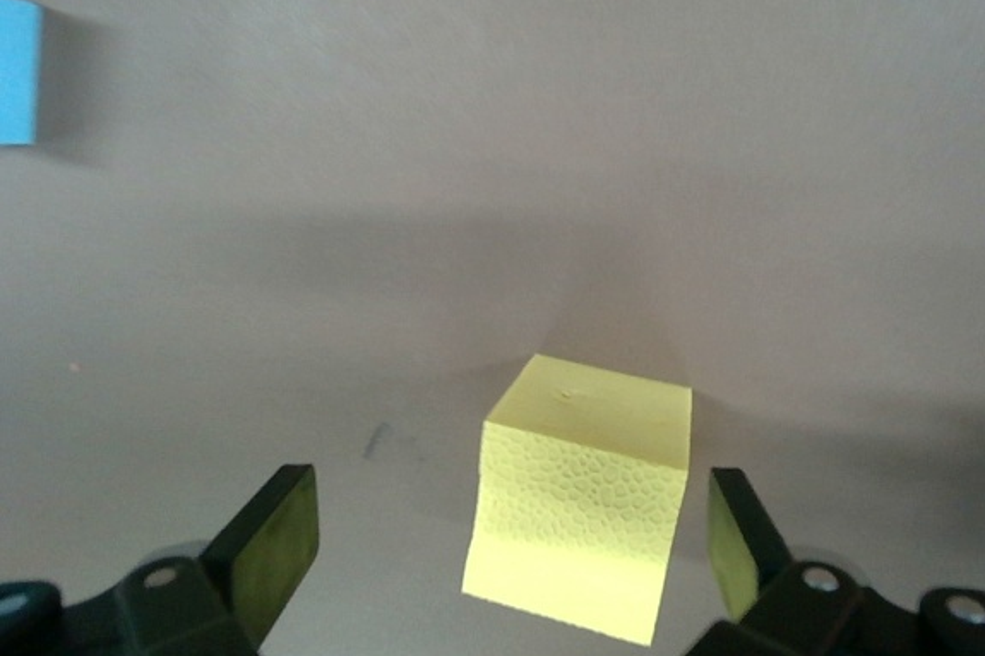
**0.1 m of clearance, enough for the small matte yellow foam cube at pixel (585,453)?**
Yep.

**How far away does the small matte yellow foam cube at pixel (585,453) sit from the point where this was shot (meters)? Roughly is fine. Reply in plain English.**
The distance from the camera to the small matte yellow foam cube at pixel (585,453) is 0.18 m.

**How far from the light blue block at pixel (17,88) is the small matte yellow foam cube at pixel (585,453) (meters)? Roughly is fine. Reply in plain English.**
The Euclidean distance from the small matte yellow foam cube at pixel (585,453) to the light blue block at pixel (17,88) measures 0.28 m.

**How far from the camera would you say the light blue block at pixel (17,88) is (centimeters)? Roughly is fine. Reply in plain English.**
The estimated depth of the light blue block at pixel (17,88) from the camera is 27 cm.

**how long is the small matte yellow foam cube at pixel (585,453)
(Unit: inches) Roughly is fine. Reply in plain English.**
The longest visible dimension of the small matte yellow foam cube at pixel (585,453) is 3 in.

